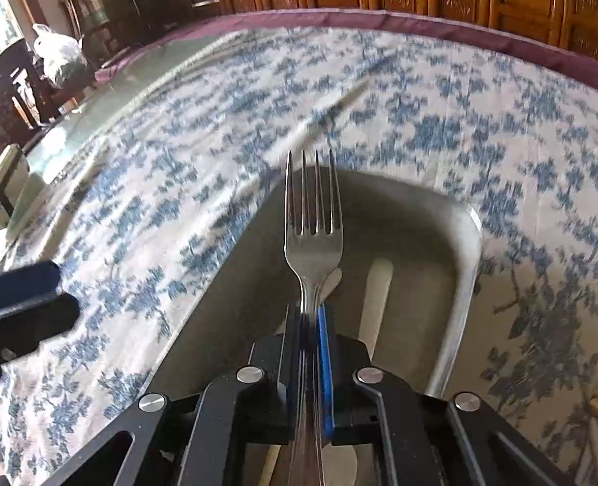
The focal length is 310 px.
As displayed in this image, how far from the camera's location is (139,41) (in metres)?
1.216

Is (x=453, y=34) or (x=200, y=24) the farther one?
(x=200, y=24)

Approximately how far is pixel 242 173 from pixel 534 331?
0.269 m

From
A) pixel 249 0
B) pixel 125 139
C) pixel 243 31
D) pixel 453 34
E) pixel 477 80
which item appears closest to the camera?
pixel 477 80

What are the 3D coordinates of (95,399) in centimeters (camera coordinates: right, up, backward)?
(-15.4, -11.8, -17.8)

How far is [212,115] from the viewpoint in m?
0.357

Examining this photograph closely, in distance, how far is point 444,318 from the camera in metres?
0.172

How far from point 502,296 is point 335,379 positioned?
0.507 ft

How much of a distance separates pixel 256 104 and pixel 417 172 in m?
0.216

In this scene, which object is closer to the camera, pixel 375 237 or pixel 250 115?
pixel 375 237

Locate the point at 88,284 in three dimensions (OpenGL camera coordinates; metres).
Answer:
(-0.195, -0.040, -0.241)

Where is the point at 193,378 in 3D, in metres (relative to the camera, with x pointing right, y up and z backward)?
(-0.059, -0.075, -0.156)

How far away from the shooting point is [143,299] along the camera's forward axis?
22.2 cm

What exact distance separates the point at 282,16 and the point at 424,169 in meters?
1.088

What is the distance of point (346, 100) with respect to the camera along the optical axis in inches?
12.69

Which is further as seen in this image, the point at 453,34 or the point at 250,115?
the point at 453,34

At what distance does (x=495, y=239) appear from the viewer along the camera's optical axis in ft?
0.645

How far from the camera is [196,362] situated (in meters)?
0.156

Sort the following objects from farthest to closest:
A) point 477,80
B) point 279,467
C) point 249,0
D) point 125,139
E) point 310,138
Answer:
1. point 249,0
2. point 125,139
3. point 477,80
4. point 310,138
5. point 279,467

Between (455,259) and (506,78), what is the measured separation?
334mm

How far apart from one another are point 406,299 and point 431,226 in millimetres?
47

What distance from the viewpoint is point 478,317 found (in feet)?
0.556

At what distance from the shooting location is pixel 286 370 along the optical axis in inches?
3.30
